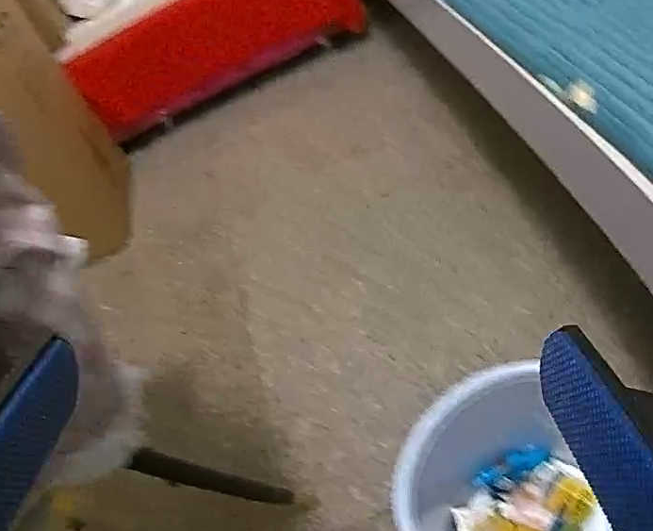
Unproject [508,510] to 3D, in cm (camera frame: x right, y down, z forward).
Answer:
(22.3, 31.2, 65.6)

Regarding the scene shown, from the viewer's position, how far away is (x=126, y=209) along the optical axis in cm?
139.8

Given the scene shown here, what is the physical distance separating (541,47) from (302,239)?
66.6 cm

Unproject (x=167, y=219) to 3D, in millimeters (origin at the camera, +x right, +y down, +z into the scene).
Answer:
(-380, -105, 1356)

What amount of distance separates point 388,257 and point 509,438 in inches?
18.19

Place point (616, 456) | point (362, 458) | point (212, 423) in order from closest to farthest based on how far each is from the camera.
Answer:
1. point (616, 456)
2. point (362, 458)
3. point (212, 423)

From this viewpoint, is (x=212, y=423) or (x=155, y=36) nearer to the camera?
(x=212, y=423)

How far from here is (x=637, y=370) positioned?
74.2 cm

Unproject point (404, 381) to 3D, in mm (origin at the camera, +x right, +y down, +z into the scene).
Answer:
(121, 182, 888)

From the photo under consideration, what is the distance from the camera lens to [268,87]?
155.7cm

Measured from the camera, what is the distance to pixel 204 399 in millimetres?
997

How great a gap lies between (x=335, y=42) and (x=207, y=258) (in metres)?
0.764

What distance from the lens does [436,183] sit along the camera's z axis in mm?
1111

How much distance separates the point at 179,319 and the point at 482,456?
0.681m

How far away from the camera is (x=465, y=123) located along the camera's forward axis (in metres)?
1.183

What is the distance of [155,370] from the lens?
108.0 cm

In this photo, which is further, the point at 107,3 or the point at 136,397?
the point at 107,3

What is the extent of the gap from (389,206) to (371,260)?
0.129 meters

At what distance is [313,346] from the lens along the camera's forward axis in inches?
39.01

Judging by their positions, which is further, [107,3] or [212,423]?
[107,3]

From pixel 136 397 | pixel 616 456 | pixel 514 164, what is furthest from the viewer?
pixel 514 164

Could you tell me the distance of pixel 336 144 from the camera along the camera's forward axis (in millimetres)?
1295

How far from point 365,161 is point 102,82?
737 mm
